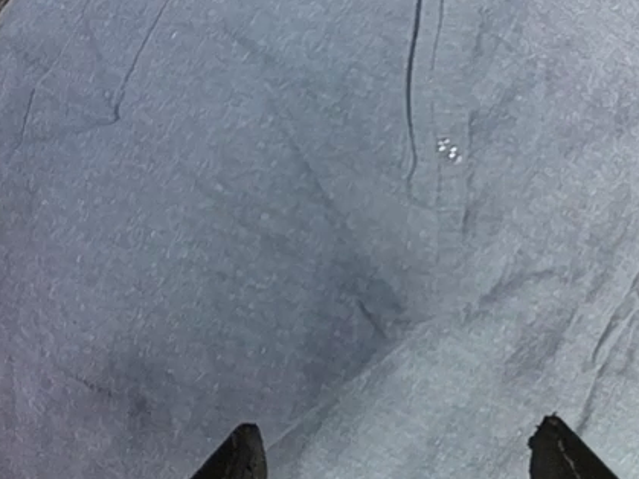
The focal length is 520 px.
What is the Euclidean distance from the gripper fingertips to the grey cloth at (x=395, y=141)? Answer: 10.1 cm.
